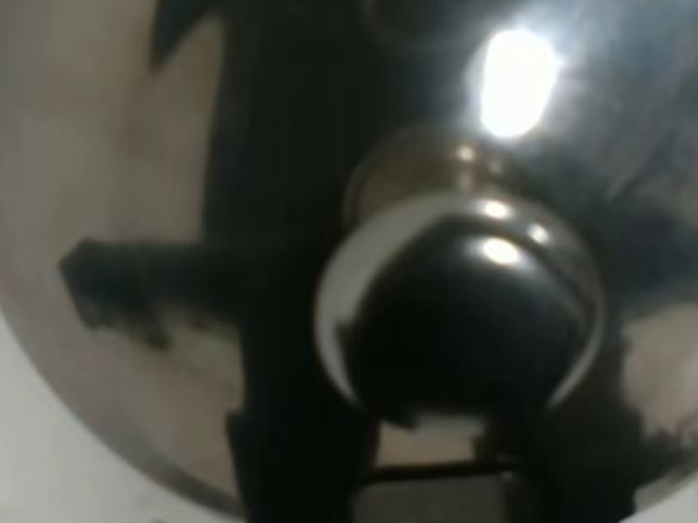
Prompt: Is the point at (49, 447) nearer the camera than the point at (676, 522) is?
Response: no

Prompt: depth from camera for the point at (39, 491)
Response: around 11.9 in

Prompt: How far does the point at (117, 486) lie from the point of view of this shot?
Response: around 11.5 in

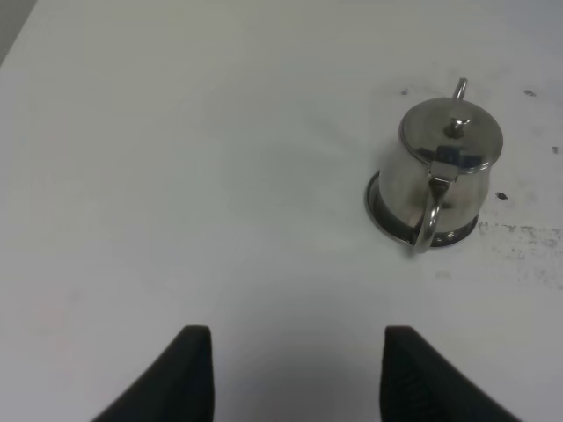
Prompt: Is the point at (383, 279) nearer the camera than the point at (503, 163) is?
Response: yes

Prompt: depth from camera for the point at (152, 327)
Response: around 14.7 in

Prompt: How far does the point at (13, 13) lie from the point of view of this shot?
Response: around 23.4 in

